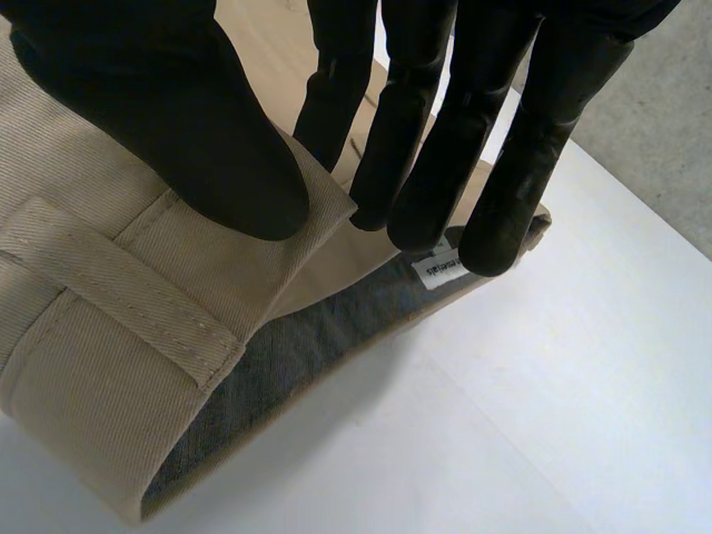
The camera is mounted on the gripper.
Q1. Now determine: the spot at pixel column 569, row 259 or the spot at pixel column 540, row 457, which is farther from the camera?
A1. The spot at pixel column 569, row 259

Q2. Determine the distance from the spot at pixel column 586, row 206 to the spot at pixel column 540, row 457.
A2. 34.1 cm

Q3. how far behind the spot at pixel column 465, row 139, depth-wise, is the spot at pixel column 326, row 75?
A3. 2.2 cm

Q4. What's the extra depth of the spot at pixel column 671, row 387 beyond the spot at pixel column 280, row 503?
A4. 16.8 cm

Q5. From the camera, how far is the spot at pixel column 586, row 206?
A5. 45.8 cm

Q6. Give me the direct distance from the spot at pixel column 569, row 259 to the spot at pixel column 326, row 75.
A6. 27.6 cm

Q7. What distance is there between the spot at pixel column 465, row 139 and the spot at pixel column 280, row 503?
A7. 12.1 cm

